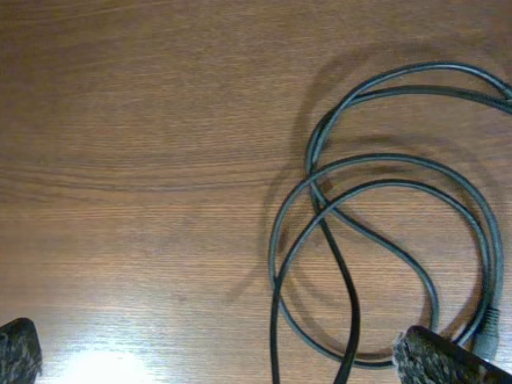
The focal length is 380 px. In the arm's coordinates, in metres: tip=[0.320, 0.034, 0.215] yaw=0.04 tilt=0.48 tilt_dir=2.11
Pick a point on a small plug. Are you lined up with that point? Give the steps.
Small plug: pixel (488, 337)
Going straight down, the gripper lands at: (290, 240)
Error right in the picture ≈ 0.149 m
Error up in the picture ≈ -0.066 m
Picture right, in the arm's axes = (cos(yaw), sin(yaw)) = (cos(0.04), sin(0.04)) = (0.999, 0.040)
Picture up, in the arm's axes = (-sin(yaw), cos(yaw)) = (-0.040, 0.999)
Move = error right · picture right + error up · picture up = 0.149 · (0.999, 0.040) + (-0.066) · (-0.040, 0.999) = (0.151, -0.060) m
New position = tip + move = (0.320, 0.034) + (0.151, -0.060) = (0.471, -0.026) m
Length of the move = √(0.151² + (-0.060)²) = 0.162 m
Lined up (within 0.02 m)? 0.162 ≥ 0.02, so no
